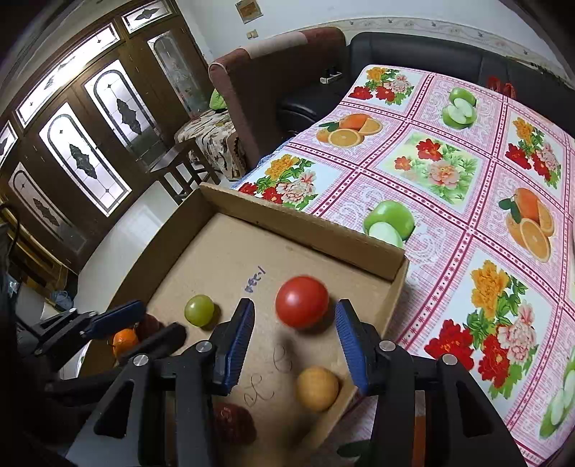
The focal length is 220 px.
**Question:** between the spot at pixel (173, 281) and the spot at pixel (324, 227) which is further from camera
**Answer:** The spot at pixel (173, 281).

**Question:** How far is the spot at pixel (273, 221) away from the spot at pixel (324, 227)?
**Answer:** ~4.9 centimetres.

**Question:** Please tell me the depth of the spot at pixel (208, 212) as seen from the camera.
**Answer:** ~22.4 centimetres.

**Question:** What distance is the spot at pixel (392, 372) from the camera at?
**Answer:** ~6.1 centimetres.

